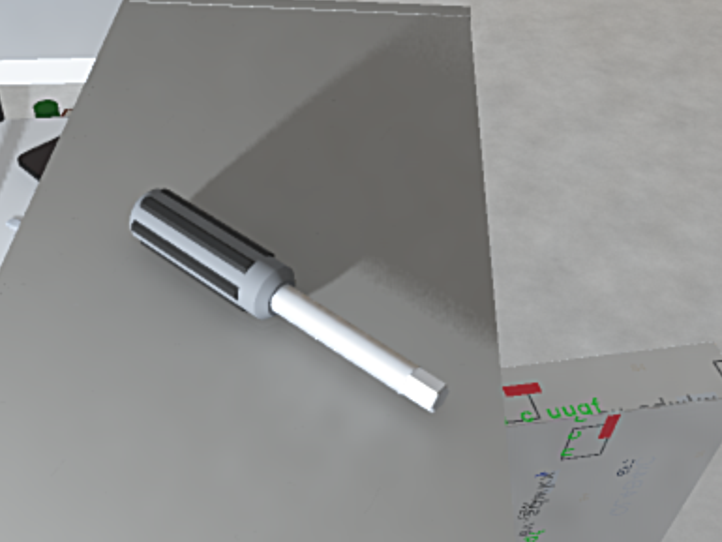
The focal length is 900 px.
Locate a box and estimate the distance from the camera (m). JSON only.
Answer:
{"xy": [606, 466], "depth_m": 0.643}

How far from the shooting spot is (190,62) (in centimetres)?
40.2

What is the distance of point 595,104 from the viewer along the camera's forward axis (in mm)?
1479

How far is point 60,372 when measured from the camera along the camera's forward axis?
10.32 inches

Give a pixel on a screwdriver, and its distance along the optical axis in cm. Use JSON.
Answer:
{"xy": [267, 287], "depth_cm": 27.2}

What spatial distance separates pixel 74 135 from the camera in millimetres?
356

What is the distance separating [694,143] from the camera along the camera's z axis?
141.0 cm

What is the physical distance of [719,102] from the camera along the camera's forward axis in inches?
59.10

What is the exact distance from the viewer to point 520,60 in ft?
5.143
